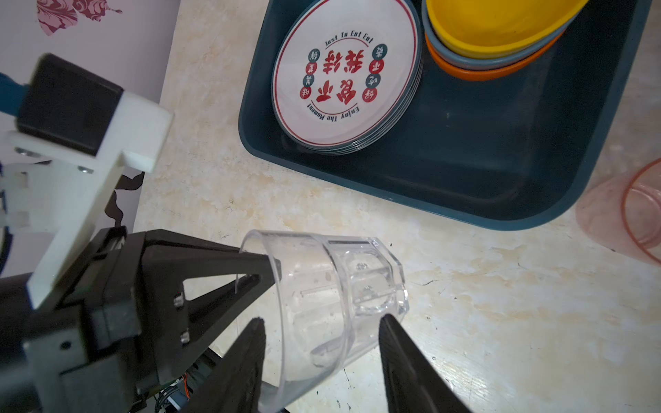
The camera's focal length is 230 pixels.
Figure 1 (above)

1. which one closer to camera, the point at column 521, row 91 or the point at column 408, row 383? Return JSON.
{"answer": "point at column 408, row 383"}
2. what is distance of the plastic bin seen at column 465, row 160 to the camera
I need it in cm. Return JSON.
{"answer_cm": 25.5}
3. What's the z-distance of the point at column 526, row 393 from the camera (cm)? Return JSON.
{"answer_cm": 22.1}
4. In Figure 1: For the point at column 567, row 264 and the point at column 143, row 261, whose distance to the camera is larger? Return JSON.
{"answer": "point at column 567, row 264"}
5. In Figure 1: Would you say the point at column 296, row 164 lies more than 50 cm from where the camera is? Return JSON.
{"answer": false}
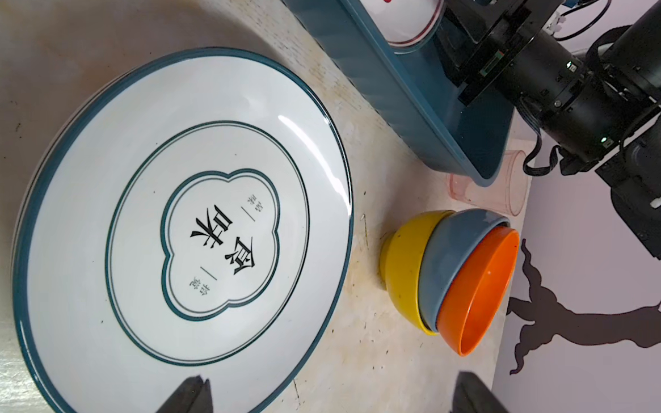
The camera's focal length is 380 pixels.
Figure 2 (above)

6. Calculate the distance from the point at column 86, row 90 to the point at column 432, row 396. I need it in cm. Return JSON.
{"answer_cm": 52.7}
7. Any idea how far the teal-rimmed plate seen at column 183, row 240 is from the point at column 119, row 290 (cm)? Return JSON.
{"answer_cm": 3.9}
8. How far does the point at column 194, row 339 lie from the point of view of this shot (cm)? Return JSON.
{"answer_cm": 22.8}
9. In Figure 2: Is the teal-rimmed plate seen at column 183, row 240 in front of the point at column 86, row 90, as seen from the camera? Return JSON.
{"answer": false}
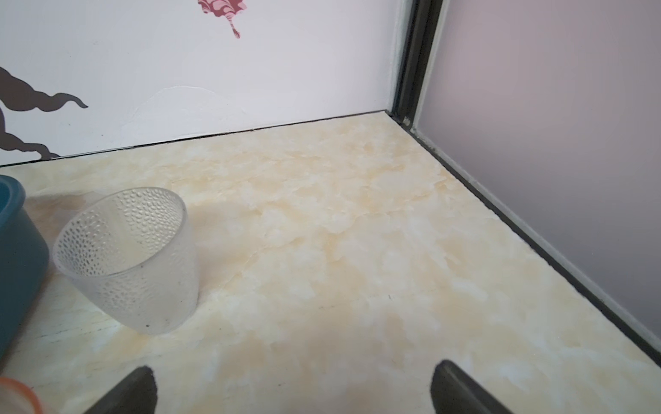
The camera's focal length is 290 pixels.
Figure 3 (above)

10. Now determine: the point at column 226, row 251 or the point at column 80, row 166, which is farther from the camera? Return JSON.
{"answer": "point at column 80, row 166"}
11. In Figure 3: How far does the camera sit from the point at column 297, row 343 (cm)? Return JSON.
{"answer_cm": 19.4}
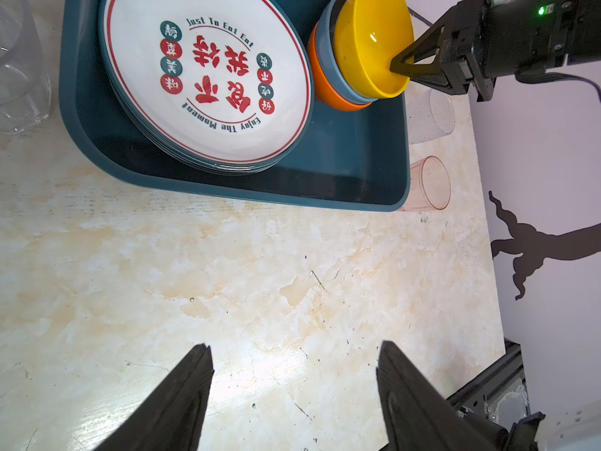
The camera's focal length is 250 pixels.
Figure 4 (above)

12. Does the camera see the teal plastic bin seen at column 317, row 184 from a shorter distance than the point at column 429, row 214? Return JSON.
{"answer": true}
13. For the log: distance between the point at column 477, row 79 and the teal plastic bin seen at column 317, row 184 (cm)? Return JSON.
{"answer_cm": 19.4}
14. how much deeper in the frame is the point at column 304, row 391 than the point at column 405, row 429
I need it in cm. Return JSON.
{"answer_cm": 22.6}
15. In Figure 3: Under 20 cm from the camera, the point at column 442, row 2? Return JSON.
{"answer": false}
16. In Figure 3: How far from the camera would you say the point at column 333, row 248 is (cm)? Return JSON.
{"answer_cm": 25.9}
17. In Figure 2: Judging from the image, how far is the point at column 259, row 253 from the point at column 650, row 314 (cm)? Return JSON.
{"answer_cm": 75.1}
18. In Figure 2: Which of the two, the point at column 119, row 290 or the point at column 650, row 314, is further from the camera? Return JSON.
{"answer": "point at column 650, row 314"}
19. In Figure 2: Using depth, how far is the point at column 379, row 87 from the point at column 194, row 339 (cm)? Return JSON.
{"answer_cm": 20.5}
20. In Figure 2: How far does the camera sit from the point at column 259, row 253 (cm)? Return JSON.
{"answer_cm": 25.4}
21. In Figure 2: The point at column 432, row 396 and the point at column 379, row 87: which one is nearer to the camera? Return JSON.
{"answer": "point at column 379, row 87"}
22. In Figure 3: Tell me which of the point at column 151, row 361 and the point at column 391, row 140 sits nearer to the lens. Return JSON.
{"answer": "point at column 151, row 361"}
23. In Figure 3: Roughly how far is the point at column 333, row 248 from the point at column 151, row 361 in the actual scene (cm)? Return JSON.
{"answer_cm": 15.9}
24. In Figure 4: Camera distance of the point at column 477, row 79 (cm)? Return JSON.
{"answer_cm": 24.9}
